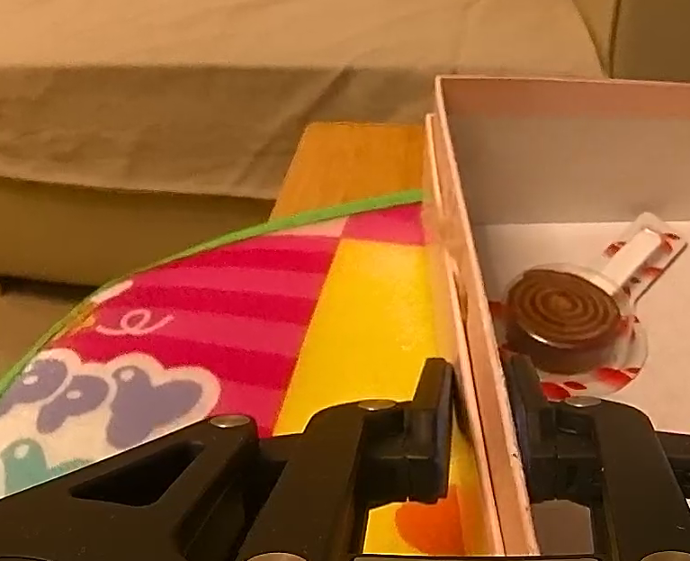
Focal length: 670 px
The spot at pixel (397, 67) and the spot at pixel (173, 328): which of them is farther from the lens?
a. the spot at pixel (173, 328)
b. the spot at pixel (397, 67)
b.
The spot at pixel (291, 11) and the spot at pixel (601, 275): which of them is farther from the lens?
a. the spot at pixel (291, 11)
b. the spot at pixel (601, 275)
a.
The spot at pixel (87, 438) and the spot at pixel (243, 335): which of them is farther from the lens?
a. the spot at pixel (87, 438)
b. the spot at pixel (243, 335)
b.
Tell me the distance between the camera and the spot at pixel (644, 351).
a. 817 millimeters
b. 210 millimeters
c. 1611 millimeters
d. 415 millimeters
b.
Next, the distance between the spot at pixel (173, 328) and the spot at pixel (291, 11).
a. 949 millimeters
b. 650 millimeters
b.
Find the distance between the spot at pixel (243, 335) and the spot at pixel (87, 438).
a. 120 millimeters
b. 412 millimeters
c. 222 millimeters
d. 65 millimeters
d.
